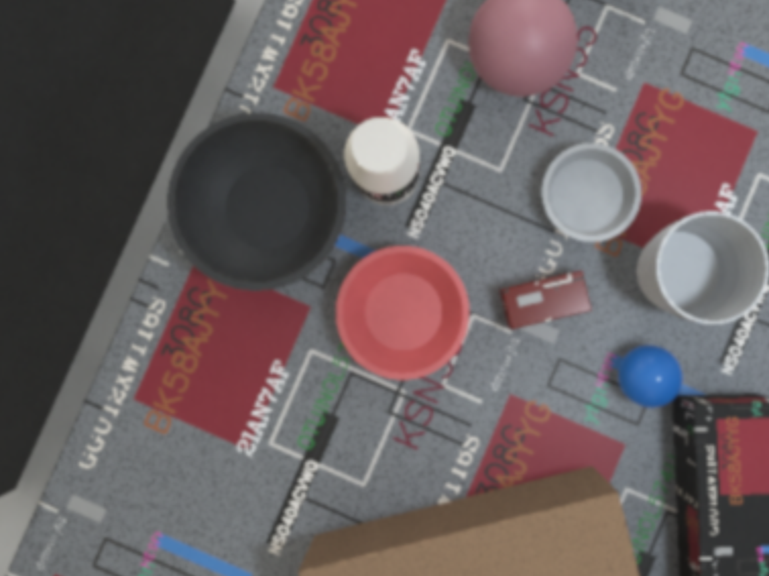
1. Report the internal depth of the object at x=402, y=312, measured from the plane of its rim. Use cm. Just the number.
1.9
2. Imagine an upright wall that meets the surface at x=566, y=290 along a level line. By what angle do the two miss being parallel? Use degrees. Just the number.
90
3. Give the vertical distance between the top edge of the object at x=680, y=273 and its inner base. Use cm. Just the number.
6.2
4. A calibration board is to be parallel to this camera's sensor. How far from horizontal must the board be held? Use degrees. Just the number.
3
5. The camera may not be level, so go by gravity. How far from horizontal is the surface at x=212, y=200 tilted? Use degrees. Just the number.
35
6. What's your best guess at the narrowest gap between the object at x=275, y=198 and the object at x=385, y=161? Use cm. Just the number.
0.5
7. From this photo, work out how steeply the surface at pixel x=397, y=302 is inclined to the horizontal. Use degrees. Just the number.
0
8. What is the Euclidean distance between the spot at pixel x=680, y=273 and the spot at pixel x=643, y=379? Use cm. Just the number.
8.0
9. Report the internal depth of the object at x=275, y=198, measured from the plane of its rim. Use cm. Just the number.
3.4
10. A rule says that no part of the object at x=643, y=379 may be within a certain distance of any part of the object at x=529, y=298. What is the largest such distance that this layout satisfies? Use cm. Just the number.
3.6
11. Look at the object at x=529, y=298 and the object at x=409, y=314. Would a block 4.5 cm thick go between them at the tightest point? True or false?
false
